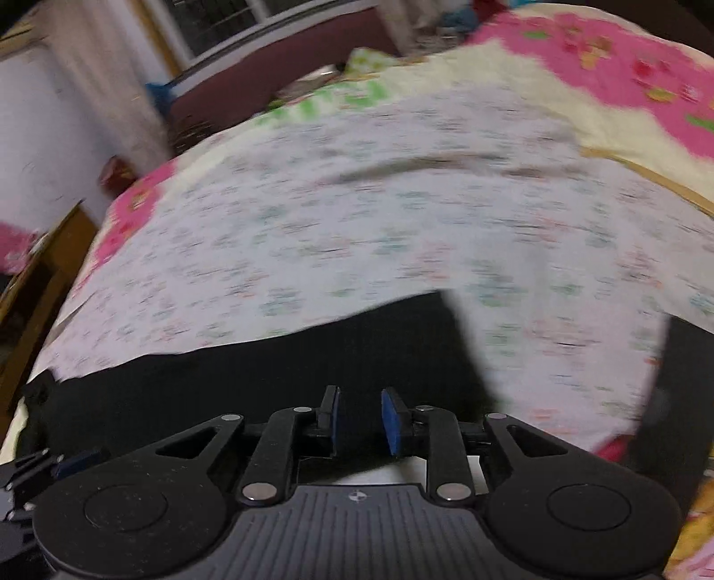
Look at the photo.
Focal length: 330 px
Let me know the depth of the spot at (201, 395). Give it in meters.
0.272
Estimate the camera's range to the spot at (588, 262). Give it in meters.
0.219
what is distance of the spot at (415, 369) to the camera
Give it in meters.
0.226
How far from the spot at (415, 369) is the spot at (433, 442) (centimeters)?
15.4
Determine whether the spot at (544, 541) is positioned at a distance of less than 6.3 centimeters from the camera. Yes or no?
yes
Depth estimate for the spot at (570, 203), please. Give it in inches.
10.3
